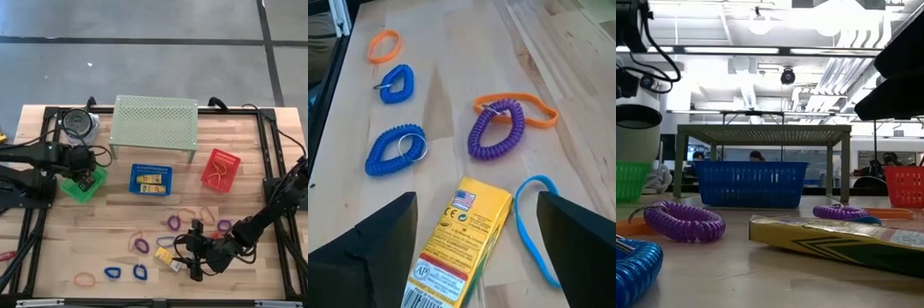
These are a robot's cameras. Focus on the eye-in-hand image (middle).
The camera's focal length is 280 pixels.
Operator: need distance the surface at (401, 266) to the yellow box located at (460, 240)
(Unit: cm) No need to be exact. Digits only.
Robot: 9
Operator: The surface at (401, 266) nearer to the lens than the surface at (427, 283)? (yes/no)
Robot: Yes
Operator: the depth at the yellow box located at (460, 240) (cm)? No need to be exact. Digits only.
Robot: 17
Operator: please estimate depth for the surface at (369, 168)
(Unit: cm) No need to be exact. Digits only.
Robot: 23
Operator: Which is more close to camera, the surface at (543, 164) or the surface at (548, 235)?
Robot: surface at (548, 235)
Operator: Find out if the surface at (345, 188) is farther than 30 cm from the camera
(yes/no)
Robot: No
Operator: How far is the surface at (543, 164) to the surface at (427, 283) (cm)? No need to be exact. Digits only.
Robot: 12
